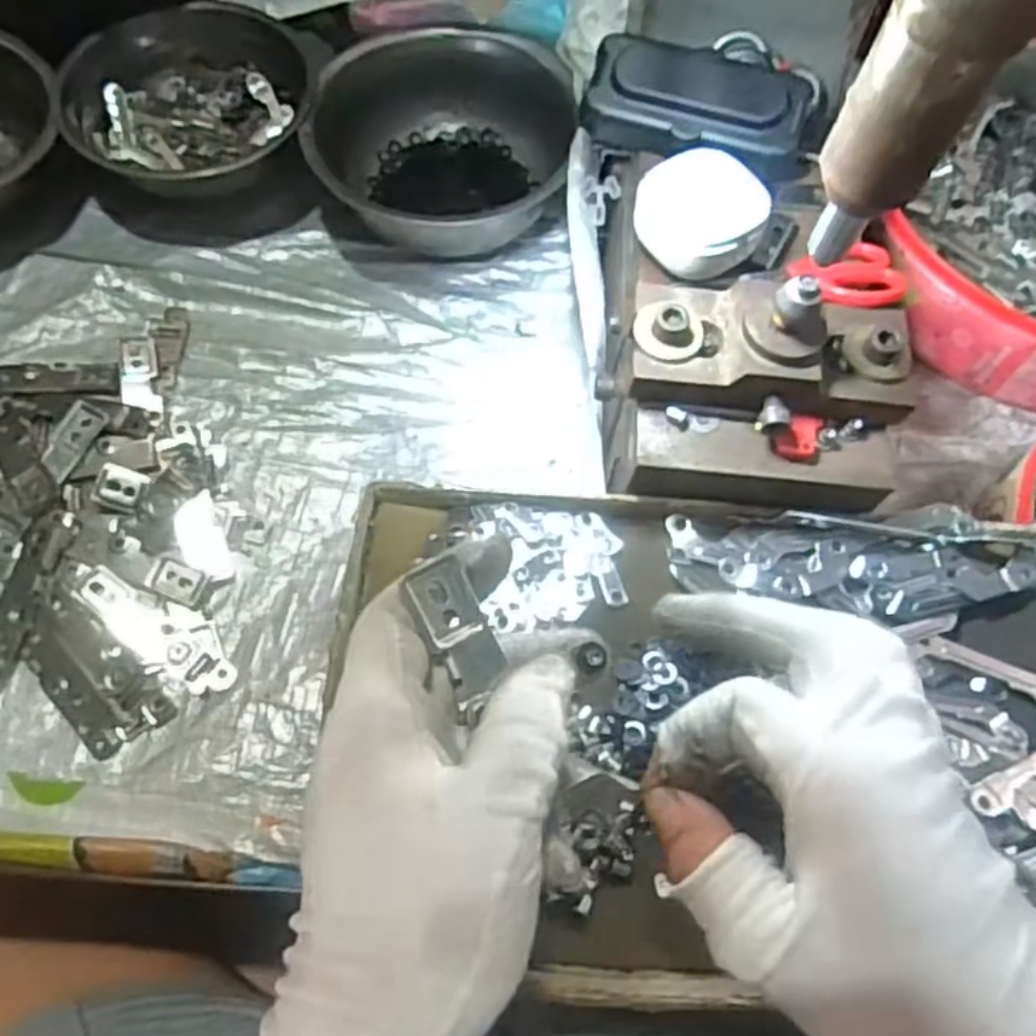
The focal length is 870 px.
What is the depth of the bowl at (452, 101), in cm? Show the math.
Opposite edges: (299, 131), (577, 131)
True span ≈ 16.9 cm
Span in the image = 577 - 299 = 278 px
Distance = focal length * true span / span in the image = 870 * 16.9 / 278 = 52.9 cm
